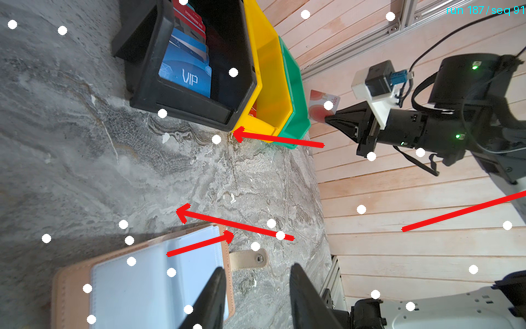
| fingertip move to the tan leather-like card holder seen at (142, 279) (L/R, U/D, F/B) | Left by 3 inches, down by 2 inches and forward by 1 inch. |
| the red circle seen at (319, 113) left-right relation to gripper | Right. |
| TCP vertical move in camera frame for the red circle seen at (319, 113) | Up. |
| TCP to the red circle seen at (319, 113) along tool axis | 13 inches. |
